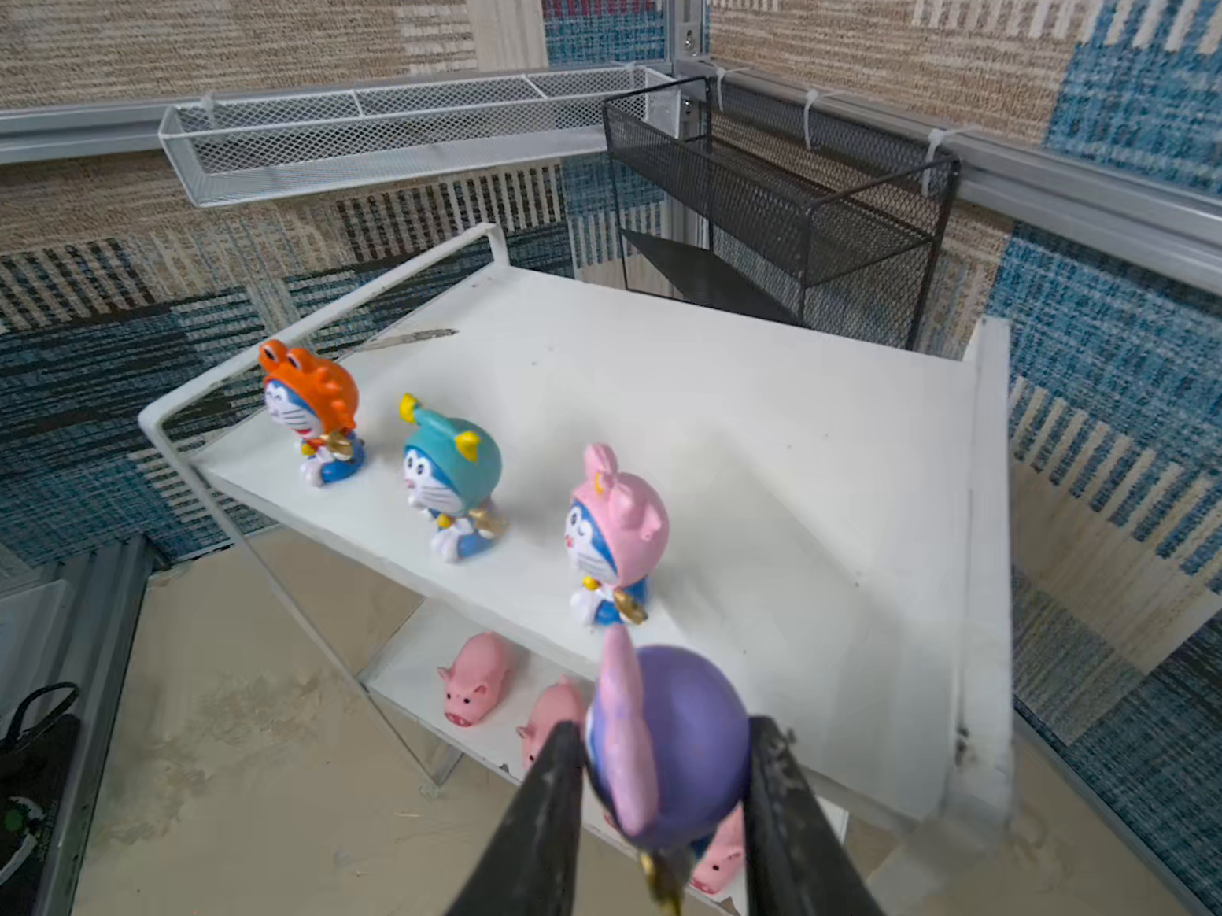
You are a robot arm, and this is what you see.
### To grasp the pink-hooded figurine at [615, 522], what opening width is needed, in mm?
around 26 millimetres

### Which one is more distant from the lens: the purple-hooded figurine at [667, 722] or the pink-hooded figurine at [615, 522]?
the pink-hooded figurine

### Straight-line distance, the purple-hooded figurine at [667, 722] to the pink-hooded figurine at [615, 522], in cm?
around 5.8 centimetres

